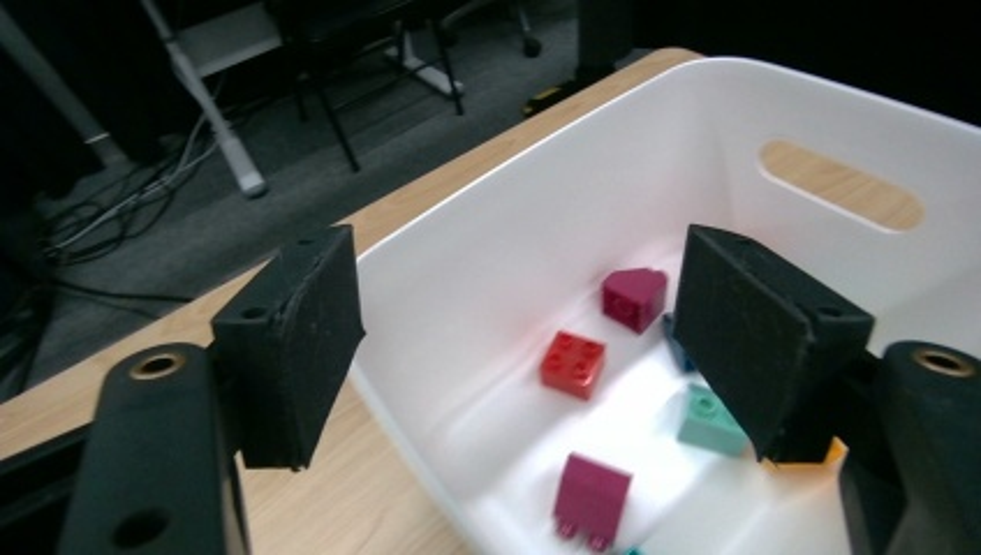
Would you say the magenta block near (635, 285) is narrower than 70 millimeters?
Yes.

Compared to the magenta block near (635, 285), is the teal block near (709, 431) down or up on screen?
down

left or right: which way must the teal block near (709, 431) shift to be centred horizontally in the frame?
left

